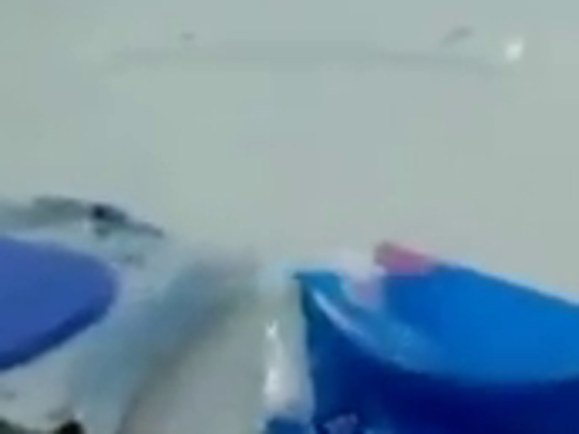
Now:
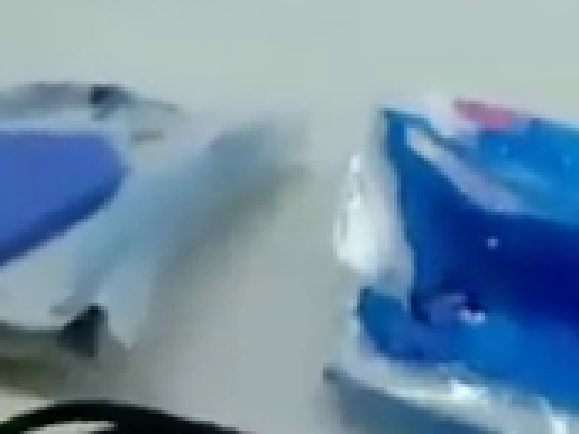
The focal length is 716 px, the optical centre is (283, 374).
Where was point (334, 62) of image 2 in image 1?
[300, 186]
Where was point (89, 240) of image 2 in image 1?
[80, 354]
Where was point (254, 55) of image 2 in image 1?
[234, 176]
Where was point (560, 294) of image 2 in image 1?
[430, 421]
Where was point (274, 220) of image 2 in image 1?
[229, 340]
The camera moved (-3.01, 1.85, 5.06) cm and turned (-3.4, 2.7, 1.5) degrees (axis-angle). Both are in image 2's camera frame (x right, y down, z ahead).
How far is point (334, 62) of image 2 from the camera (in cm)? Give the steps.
Match in image 1: (300, 186)
Lens distortion: too large to triangulate
Depth by eye ≈ 26.2 cm
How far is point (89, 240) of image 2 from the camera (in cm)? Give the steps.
Match in image 1: (80, 354)
Lens distortion: too large to triangulate
Depth by eye ≈ 20.5 cm
